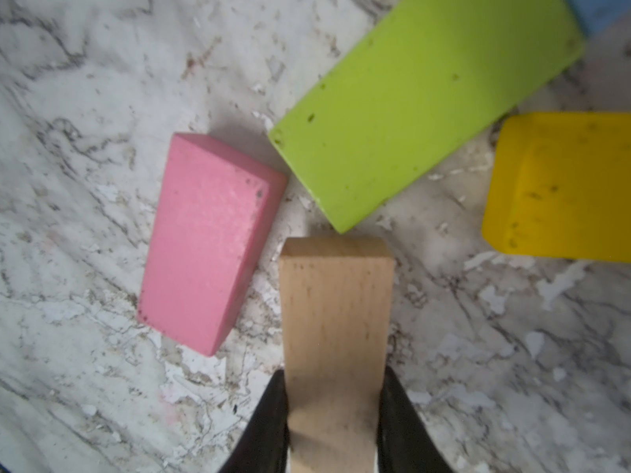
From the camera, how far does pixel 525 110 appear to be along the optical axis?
0.065 metres

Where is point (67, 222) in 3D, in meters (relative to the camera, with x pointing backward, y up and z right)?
(-0.104, 0.005, -0.093)

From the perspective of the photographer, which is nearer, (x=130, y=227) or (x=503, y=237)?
(x=503, y=237)

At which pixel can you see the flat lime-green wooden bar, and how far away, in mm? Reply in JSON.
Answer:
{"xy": [417, 110], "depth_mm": 56}

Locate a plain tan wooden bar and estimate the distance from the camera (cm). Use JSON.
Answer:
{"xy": [335, 307], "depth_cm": 6.8}

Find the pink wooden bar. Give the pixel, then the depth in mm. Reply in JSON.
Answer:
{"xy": [208, 245], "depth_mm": 77}

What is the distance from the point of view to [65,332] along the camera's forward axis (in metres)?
0.123

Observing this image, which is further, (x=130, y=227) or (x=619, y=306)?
(x=130, y=227)

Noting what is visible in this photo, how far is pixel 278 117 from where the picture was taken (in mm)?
77

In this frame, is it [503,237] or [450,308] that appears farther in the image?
[450,308]

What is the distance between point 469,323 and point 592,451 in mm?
65

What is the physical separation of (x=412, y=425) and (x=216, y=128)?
3.75 inches

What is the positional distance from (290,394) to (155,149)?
83mm

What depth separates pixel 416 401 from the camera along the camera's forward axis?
3.82 inches

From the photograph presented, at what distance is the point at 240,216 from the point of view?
0.236 ft

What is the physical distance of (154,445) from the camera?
13.5cm

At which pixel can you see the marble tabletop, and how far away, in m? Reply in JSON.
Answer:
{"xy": [68, 368], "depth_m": 0.130}

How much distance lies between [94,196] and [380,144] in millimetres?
101

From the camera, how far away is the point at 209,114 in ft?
0.264

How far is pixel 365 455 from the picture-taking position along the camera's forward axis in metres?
0.086

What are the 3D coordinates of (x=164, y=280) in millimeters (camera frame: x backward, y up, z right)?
(-84, -13, -46)
